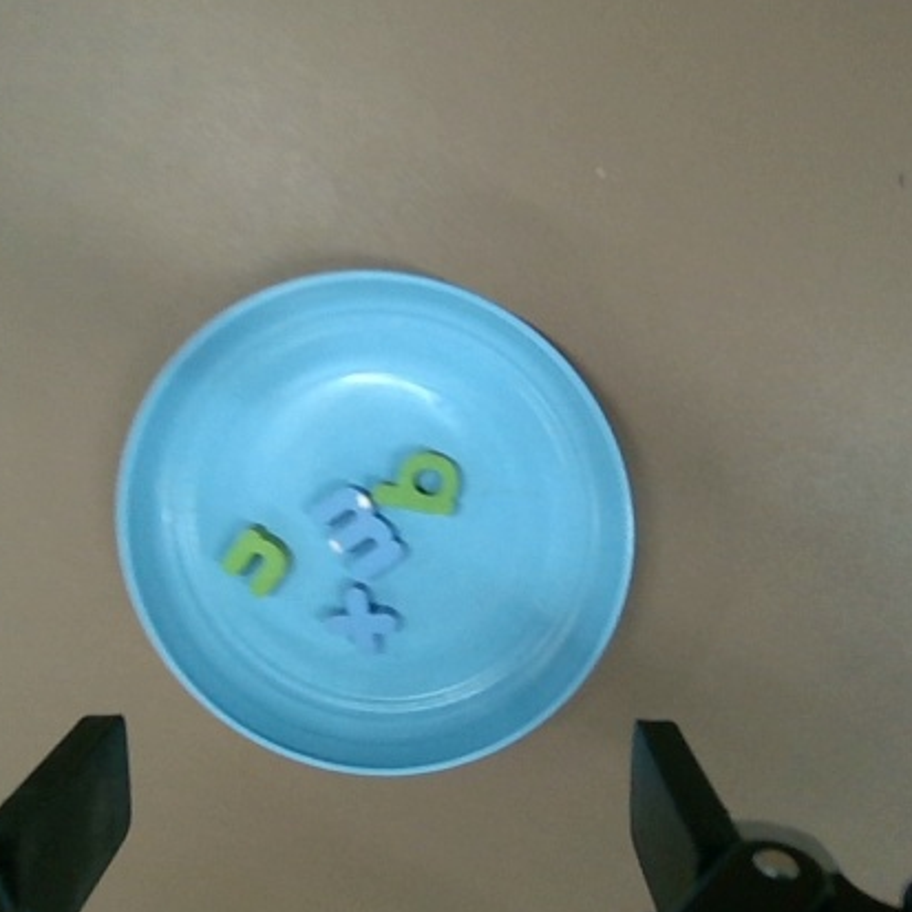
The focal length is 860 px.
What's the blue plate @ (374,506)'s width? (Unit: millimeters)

I'd estimate 197 millimeters.

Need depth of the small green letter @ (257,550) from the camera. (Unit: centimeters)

Around 34.7 centimeters.

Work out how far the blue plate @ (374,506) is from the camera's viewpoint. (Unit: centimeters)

Somewhere near 34.2 centimeters.

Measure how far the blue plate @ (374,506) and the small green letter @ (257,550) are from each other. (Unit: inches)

About 2.0 inches.

